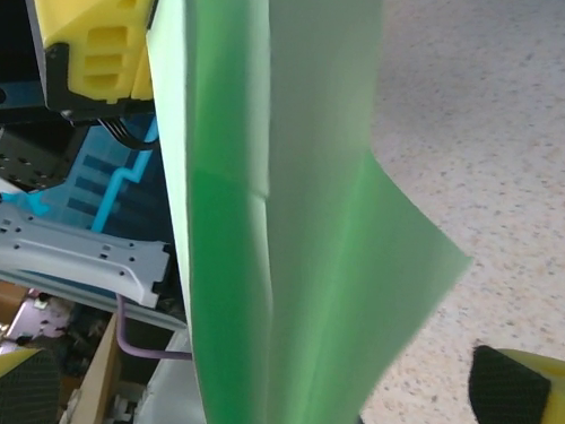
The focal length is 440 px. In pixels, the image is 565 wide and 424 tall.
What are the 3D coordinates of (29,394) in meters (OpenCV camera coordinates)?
(-0.048, 0.035, 0.082)

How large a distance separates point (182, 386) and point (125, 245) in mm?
406

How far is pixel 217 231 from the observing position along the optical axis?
0.087 m

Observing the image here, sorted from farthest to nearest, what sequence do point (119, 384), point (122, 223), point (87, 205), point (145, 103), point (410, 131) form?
1. point (119, 384)
2. point (122, 223)
3. point (87, 205)
4. point (410, 131)
5. point (145, 103)

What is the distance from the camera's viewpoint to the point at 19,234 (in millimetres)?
429

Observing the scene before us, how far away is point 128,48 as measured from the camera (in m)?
0.114

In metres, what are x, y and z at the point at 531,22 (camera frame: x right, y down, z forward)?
(0.192, -0.147, 0.348)

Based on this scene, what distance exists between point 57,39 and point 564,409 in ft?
0.406

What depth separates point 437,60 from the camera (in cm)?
44.4

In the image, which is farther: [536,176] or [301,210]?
[536,176]

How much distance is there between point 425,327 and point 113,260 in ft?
1.020

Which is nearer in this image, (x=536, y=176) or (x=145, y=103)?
(x=145, y=103)

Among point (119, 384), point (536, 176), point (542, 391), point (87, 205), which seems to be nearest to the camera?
point (542, 391)

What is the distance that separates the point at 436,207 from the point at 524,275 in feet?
0.339

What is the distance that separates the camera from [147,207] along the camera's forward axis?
799mm

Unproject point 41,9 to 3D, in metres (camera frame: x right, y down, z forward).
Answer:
(-0.056, -0.047, 0.098)

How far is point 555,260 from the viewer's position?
0.262m

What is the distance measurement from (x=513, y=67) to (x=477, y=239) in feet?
0.462

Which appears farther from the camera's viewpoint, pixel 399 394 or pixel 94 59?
pixel 399 394

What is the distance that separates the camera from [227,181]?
0.085 meters

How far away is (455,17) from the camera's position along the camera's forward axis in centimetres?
44.2

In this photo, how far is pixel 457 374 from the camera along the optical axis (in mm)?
291

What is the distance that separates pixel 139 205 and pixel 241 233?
0.746m
